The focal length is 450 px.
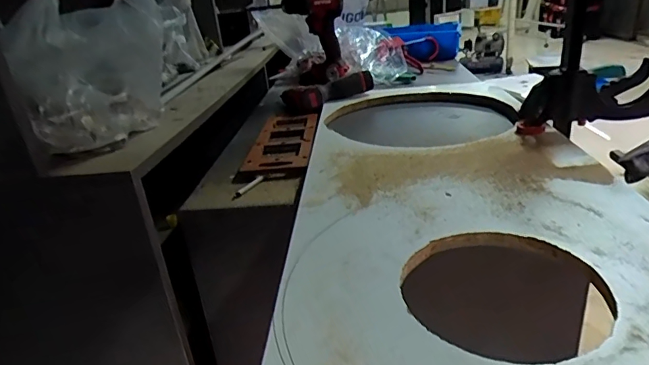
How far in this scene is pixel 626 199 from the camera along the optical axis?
0.499m

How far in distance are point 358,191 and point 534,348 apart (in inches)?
14.02

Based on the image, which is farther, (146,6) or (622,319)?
(146,6)

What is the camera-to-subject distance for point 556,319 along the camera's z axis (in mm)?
654

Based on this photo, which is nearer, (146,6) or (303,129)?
(146,6)

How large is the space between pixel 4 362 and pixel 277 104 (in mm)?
722

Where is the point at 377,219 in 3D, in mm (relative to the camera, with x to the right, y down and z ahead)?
(62, 43, 525)

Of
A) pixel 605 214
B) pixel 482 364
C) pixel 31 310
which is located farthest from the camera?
pixel 31 310

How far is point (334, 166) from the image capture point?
667 millimetres

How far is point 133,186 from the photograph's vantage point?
52.5 cm

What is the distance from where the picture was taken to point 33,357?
24.44 inches

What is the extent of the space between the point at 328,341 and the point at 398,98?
74.6cm

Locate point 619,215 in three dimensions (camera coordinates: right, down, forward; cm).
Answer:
(31.3, 3.5, 47.9)

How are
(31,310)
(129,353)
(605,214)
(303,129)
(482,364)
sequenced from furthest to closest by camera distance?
(303,129) → (129,353) → (31,310) → (605,214) → (482,364)

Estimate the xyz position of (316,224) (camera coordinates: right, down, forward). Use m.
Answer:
(-0.010, 0.049, 0.524)

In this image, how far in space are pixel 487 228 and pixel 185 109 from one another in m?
0.525

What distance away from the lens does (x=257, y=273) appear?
2.219 feet

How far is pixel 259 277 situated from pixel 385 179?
0.243 m

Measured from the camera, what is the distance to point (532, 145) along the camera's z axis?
0.670 meters

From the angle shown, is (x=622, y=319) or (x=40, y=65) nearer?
(x=622, y=319)

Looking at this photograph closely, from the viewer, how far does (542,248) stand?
1.488ft

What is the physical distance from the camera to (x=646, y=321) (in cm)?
34.3

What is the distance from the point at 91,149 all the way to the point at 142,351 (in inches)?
11.86
